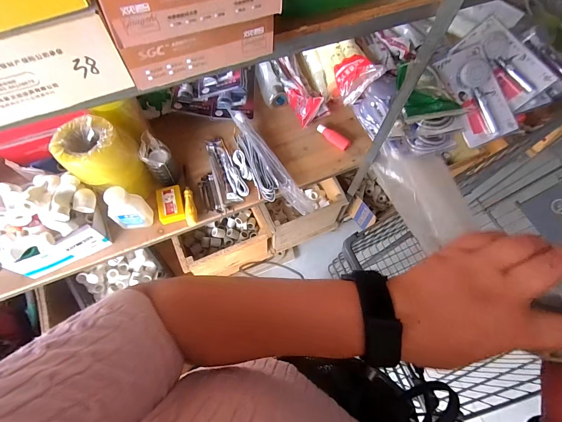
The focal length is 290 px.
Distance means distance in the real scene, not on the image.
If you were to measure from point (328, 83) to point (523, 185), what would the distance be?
0.664 meters

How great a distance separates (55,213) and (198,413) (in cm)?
67.5

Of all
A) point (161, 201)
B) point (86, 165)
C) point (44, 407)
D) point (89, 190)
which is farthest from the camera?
point (161, 201)

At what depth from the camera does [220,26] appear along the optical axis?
1.087 feet

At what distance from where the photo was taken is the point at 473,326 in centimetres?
18.9

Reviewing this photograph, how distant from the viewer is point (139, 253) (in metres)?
1.059

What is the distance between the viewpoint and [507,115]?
3.068 ft

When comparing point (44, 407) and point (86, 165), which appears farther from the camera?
point (86, 165)

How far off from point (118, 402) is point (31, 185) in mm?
795

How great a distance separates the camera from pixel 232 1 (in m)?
0.310

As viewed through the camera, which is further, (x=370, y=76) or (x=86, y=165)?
(x=370, y=76)

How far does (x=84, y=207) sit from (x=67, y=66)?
47.1cm

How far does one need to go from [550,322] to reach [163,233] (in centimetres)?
77.4

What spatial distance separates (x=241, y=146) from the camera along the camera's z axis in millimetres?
878

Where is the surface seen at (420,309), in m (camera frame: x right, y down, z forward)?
(0.093, 0.066, 0.196)

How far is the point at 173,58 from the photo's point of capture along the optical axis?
344 mm

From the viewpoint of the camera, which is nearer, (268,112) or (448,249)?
(448,249)

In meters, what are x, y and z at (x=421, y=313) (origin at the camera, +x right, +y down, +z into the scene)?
(0.093, 0.068, 0.196)

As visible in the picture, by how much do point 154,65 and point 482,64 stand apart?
3.230 ft

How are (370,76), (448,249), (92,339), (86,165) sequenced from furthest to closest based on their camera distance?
(370,76) > (86,165) > (448,249) > (92,339)

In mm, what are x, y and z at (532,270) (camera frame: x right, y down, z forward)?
(164, 39, 192)

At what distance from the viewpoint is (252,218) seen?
1.122 metres

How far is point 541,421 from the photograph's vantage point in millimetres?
213
